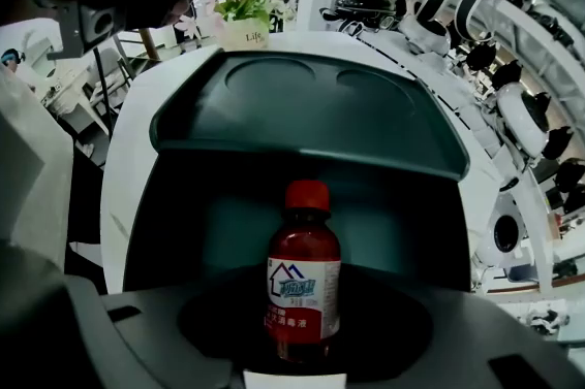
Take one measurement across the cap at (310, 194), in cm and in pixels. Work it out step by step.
Physical size ≈ 2.6 cm
Edges: (286, 192), (328, 196)
Size in the image = √((328 − 286)² + (196 − 192)²) = 42 px
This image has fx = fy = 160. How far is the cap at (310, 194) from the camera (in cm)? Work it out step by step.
Depth = focal length × physical size / size in the image = 160 × 2.6 / 42 = 9.9 cm
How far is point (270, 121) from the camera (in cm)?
10.4
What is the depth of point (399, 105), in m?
0.126
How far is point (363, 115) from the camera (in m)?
0.115
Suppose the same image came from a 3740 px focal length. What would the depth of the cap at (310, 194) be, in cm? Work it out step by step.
Depth = focal length × physical size / size in the image = 3740 × 2.6 / 42 = 231.5 cm
